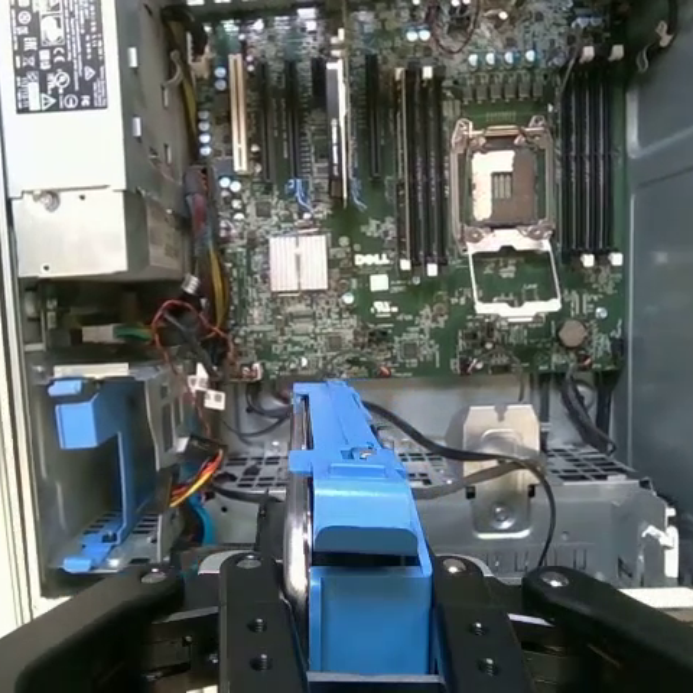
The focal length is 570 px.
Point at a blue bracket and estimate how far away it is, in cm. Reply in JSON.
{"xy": [371, 562], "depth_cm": 10.3}
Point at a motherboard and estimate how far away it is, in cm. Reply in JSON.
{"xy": [413, 159], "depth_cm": 43.2}
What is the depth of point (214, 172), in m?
0.44
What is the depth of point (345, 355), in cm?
45.4
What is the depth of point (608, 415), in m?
0.47
